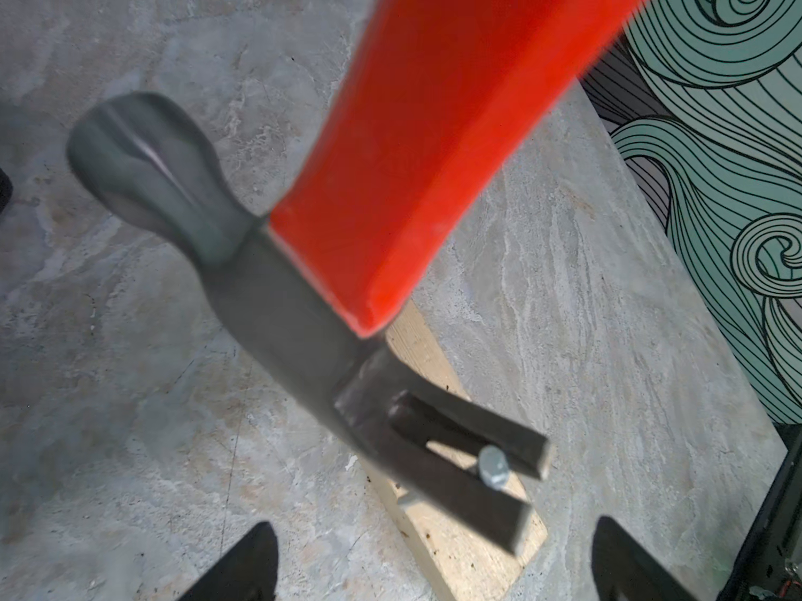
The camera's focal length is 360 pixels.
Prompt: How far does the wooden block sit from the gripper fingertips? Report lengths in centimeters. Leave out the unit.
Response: 15.3

